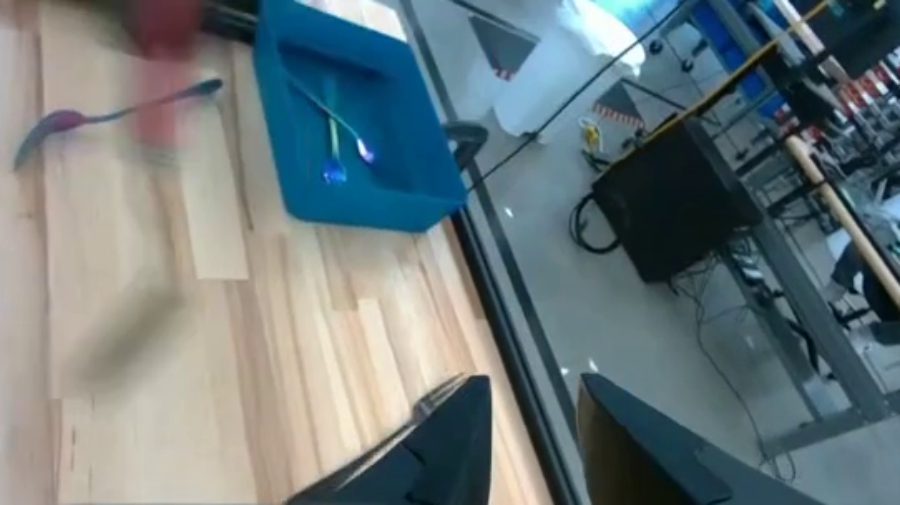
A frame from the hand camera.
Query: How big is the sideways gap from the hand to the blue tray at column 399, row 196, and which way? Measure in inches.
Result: Left by 3.9 inches
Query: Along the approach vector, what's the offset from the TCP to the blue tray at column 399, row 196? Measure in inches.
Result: 17.1 inches
